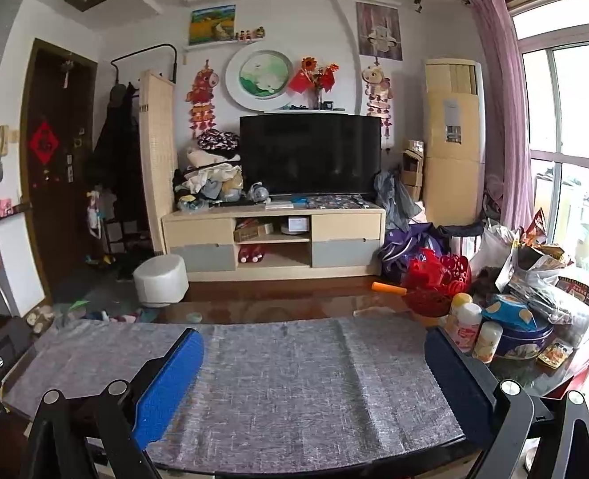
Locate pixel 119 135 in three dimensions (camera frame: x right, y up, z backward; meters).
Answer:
(-1.472, 0.887, -1.840)

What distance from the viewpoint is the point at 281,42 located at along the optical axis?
1.863m

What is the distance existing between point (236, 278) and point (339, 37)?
2144 millimetres

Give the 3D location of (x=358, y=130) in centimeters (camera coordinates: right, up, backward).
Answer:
(48.8, 86.8, -200.0)

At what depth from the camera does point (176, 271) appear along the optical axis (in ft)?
4.819

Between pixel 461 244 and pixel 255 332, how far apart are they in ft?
5.167

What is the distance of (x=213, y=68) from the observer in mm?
1905

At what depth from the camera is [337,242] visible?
177.4 centimetres

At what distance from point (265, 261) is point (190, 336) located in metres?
1.800

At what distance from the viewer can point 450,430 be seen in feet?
1.001

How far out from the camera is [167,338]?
587 mm

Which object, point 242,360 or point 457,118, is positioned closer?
point 242,360

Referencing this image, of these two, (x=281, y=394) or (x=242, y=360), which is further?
(x=242, y=360)

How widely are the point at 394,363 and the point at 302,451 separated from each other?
269mm

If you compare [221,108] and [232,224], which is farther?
[221,108]

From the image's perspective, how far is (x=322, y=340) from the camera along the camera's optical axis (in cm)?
58.8

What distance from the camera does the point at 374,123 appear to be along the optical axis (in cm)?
199.4

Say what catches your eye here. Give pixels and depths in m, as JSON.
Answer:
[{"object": "blue tin", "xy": [521, 341], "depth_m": 0.408}, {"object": "red basket", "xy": [437, 283], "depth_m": 0.628}]
